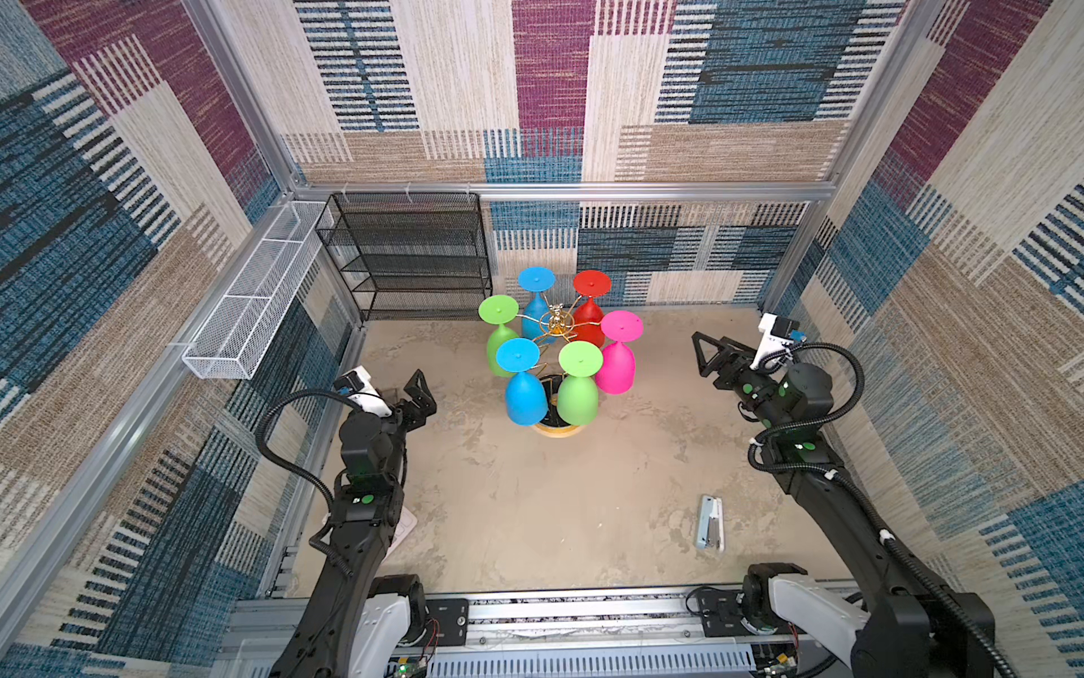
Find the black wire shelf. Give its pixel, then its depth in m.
(402, 256), 1.113 m
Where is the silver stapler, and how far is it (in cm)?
(711, 515), 83.8 cm
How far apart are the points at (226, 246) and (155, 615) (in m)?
0.589
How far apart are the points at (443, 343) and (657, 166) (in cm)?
68.6
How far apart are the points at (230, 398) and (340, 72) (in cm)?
62.3
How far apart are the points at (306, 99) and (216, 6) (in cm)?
16.6
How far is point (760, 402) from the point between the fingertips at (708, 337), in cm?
15.3
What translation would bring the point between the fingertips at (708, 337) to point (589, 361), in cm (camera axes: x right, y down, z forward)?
-21.7, 4.3, -3.7
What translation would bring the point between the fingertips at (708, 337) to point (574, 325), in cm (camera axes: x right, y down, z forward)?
-23.8, -2.2, 3.2
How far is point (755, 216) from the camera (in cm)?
104.7
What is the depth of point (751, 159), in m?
0.933
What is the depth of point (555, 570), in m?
0.802
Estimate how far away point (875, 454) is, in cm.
87.5
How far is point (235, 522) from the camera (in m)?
0.782
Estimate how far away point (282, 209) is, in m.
0.892
